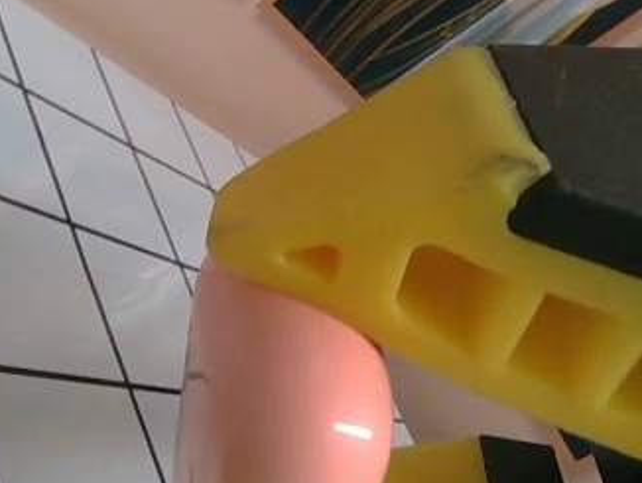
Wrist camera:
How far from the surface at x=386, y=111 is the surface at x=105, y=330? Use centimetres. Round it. About 32cm
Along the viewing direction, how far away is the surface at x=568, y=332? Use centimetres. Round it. About 8cm
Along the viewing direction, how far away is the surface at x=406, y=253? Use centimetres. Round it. About 8cm
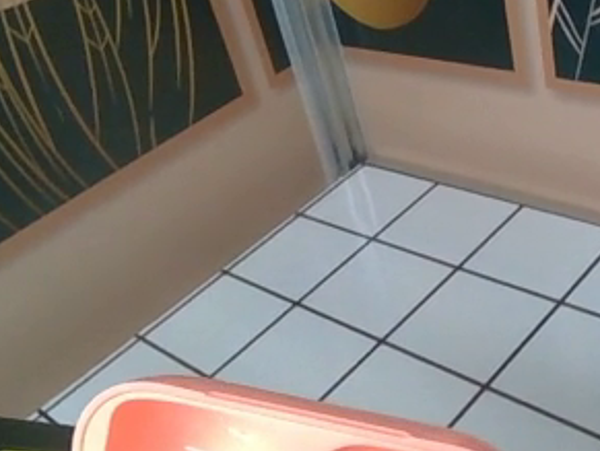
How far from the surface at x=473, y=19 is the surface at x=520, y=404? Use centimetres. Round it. About 34cm
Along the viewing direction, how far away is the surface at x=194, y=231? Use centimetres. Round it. About 83cm
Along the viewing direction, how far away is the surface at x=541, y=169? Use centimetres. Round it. About 74cm
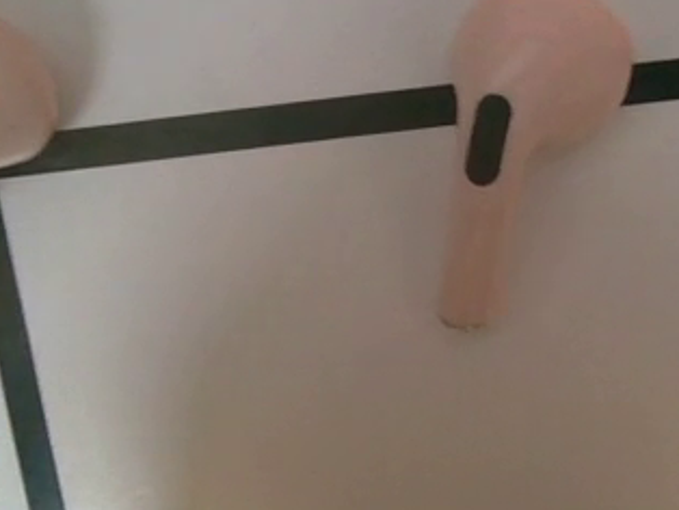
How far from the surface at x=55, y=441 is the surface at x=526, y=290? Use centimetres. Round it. About 5cm
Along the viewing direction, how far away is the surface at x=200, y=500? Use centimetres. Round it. About 9cm
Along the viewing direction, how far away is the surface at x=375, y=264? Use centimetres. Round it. About 9cm
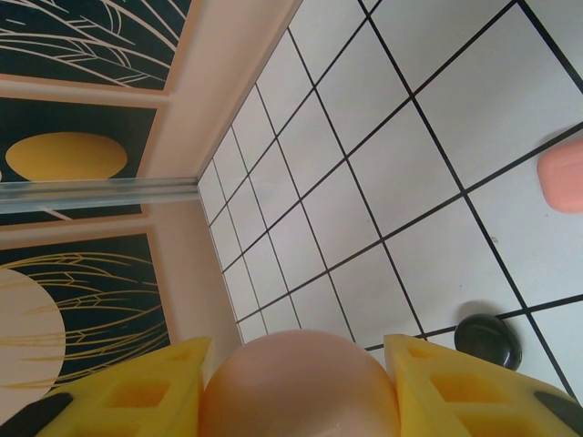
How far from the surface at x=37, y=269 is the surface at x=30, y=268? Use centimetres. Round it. About 1cm
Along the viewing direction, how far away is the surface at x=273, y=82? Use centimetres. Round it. About 50cm
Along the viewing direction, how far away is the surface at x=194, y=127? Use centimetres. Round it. About 65cm
